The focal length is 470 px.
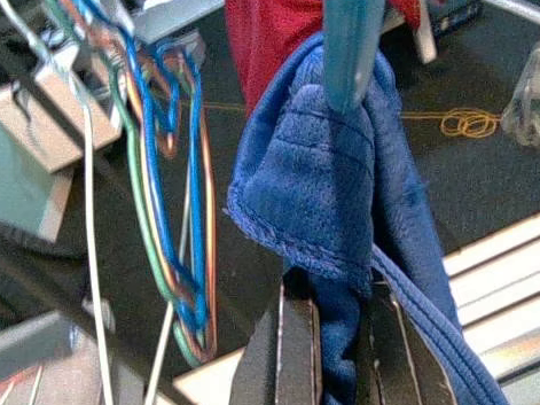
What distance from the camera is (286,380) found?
0.070 metres

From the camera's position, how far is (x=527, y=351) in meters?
0.782

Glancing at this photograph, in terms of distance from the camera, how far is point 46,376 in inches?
30.83

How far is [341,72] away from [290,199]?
0.081 feet

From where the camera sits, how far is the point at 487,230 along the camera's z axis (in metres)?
0.992

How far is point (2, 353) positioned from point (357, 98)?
3.161 feet

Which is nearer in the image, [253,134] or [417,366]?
[417,366]

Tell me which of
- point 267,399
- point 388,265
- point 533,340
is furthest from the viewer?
point 533,340

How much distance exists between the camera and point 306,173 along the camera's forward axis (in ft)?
0.285

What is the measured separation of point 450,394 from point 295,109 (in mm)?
57

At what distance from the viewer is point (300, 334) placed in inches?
3.03

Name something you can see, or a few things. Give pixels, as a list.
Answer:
- blue hanger (353, 13)

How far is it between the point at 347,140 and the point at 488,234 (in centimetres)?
101.1

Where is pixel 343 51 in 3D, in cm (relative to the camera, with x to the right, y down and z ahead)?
(1.2, -2.6, 7.9)

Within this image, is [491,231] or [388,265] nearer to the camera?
[388,265]

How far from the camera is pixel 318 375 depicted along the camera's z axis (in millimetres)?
70

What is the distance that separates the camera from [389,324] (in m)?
0.078

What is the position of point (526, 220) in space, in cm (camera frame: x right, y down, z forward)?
(55.2, 3.9, 96.5)
